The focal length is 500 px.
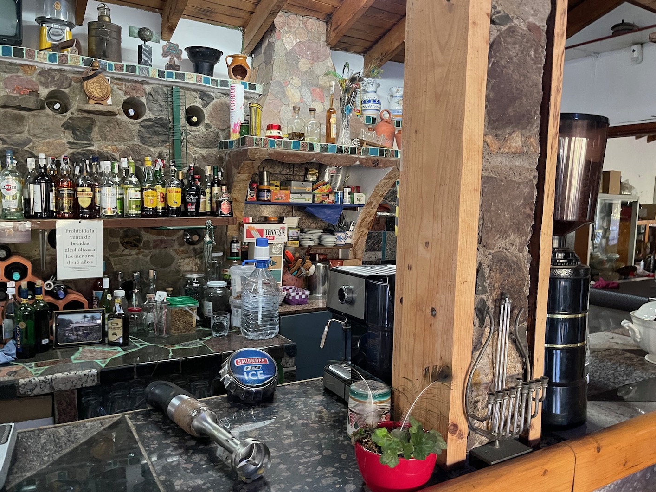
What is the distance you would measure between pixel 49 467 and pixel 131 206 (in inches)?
75.6

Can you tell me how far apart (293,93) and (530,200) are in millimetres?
2587

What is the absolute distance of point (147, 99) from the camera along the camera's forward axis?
304 centimetres

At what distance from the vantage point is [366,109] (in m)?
3.88

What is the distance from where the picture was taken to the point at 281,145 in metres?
3.06

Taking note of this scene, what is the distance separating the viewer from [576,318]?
125 cm

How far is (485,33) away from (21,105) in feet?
8.64

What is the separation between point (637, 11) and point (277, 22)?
2944 millimetres

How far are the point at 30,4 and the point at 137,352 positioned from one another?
204 cm

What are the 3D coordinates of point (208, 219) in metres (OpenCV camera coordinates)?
(-0.71, -0.16, 2.93)

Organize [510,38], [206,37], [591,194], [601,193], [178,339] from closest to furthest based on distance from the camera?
[510,38]
[591,194]
[178,339]
[206,37]
[601,193]

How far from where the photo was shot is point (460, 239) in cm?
100

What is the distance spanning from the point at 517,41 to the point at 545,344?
729mm

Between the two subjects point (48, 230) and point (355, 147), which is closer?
point (48, 230)

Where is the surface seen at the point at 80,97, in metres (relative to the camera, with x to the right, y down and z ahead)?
(-1.42, -0.85, 2.84)

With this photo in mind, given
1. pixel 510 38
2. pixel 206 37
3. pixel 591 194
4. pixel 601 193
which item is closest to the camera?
pixel 510 38

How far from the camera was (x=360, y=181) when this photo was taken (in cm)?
391

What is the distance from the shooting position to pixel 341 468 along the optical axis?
107 centimetres

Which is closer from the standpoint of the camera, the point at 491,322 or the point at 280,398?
the point at 491,322

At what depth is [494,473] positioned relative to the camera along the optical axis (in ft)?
3.29

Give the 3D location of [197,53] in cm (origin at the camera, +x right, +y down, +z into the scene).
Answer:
(-83, -122, 314)

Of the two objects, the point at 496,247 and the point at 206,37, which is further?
the point at 206,37

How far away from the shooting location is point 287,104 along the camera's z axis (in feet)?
11.2
